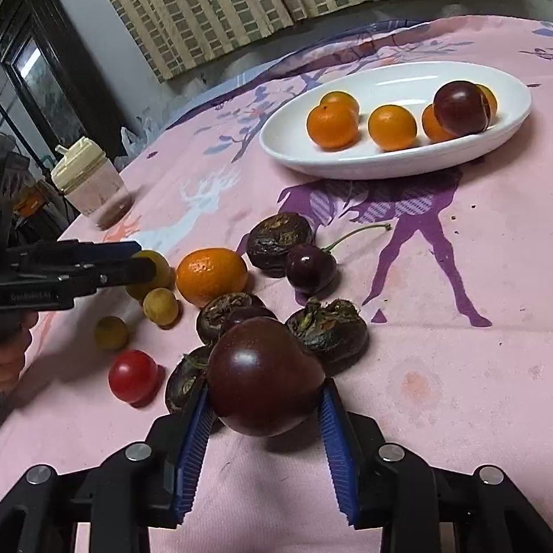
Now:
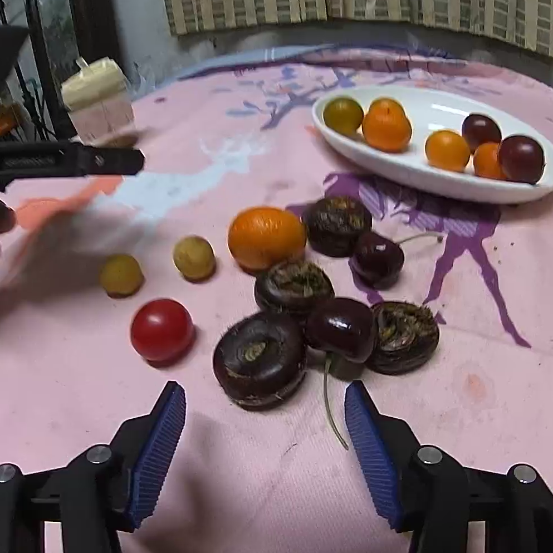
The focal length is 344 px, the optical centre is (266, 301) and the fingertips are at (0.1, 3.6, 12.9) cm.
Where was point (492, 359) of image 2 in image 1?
[437, 350]
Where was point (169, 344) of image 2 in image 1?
[139, 388]
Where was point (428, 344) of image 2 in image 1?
[353, 349]
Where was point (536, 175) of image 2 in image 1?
[480, 120]
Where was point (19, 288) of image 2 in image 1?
[45, 356]
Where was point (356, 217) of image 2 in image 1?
[287, 233]
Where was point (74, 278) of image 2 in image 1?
[80, 344]
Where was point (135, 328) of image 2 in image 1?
[112, 380]
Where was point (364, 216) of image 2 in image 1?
[297, 229]
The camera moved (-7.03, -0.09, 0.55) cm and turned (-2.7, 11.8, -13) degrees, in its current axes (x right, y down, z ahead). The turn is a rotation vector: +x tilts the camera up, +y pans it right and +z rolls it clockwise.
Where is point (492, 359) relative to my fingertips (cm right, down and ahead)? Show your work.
Same point in image 1: (437, 350)
Lens distortion: too large to triangulate
Depth ≈ 13.8 cm
Right of the camera ≈ 10.9 cm
Down from the camera ≈ 2.8 cm
Offset = (right, down, depth) − fingertips = (10.9, 2.8, 13.8) − (0.1, 3.6, 12.9) = (10.8, -0.8, 0.9) cm
Is that point where the fingertips would close? no
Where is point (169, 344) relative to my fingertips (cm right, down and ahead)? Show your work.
Same point in image 1: (139, 388)
Lens distortion: too large to triangulate
Depth ≈ 15.4 cm
Right of the camera ≈ -4.5 cm
Down from the camera ≈ 2.0 cm
Offset = (right, down, depth) − fingertips = (-4.5, 2.0, 15.4) − (0.1, 3.6, 12.9) = (-4.6, -1.6, 2.5) cm
Is that point where the fingertips would close? no
